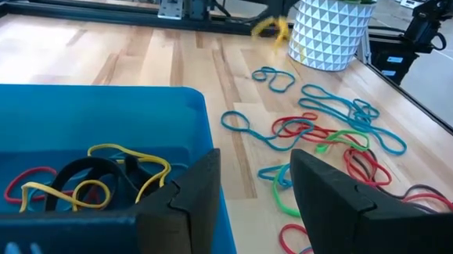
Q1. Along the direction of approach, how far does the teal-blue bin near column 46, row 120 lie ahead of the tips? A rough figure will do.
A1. 11 centimetres

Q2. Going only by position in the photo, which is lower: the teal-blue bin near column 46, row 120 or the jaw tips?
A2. the jaw tips

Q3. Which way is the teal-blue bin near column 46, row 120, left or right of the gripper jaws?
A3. left

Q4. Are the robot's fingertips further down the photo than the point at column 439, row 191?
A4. no

